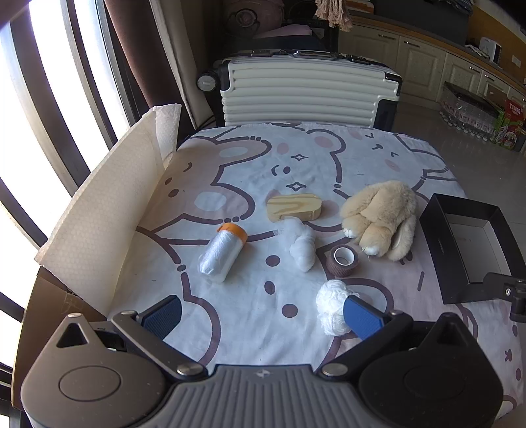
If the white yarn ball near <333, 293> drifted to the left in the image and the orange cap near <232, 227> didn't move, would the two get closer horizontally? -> yes
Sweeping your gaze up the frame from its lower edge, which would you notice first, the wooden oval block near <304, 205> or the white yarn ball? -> the white yarn ball
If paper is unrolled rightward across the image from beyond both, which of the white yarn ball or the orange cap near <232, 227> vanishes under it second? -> the white yarn ball
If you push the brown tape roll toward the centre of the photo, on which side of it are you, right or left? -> right
